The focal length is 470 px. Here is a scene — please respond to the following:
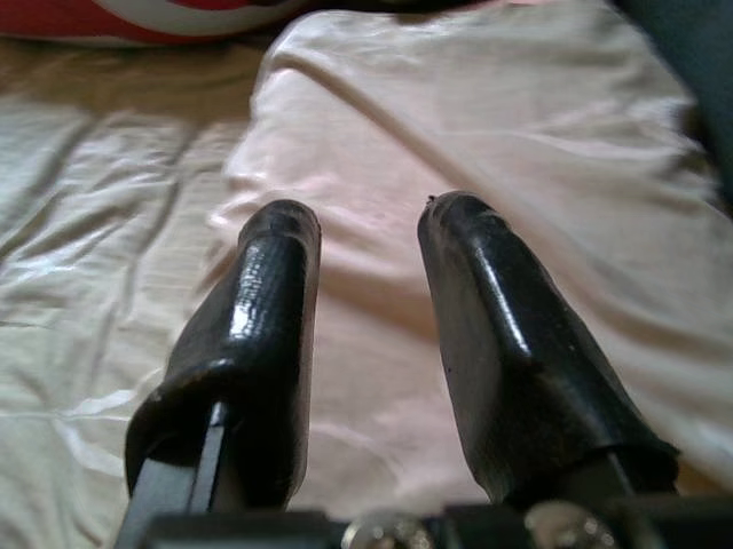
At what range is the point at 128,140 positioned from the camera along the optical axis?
1.763ft

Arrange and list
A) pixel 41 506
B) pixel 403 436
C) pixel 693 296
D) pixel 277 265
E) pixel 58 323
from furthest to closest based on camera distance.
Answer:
pixel 58 323
pixel 41 506
pixel 693 296
pixel 403 436
pixel 277 265

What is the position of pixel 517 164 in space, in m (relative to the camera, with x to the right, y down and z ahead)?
(0.097, -0.069, 0.295)

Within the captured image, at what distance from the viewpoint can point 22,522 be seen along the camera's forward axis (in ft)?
1.011

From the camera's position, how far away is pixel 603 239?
0.264m

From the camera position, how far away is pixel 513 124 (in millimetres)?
321

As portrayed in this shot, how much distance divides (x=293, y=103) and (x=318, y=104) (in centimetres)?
2.3

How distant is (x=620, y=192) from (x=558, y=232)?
0.190 feet

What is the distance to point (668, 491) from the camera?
0.210 ft

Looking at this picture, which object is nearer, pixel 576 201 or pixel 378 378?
pixel 378 378

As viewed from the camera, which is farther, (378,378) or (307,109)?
(307,109)

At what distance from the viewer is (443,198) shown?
95mm

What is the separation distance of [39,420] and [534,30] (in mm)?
507

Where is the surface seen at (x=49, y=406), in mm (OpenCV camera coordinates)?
(-247, 106, 354)

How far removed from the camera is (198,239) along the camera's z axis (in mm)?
444

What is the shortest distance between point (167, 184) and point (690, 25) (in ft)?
1.672

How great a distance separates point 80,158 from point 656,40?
0.614 meters

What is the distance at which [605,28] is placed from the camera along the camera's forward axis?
1.237 ft

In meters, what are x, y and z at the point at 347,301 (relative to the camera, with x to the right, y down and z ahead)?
(-0.010, 0.016, 0.243)

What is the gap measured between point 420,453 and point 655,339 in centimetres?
13.4

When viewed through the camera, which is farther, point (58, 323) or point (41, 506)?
point (58, 323)

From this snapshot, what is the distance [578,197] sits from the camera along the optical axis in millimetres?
279

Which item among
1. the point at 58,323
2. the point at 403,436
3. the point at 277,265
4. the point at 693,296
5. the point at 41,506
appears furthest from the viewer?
the point at 58,323
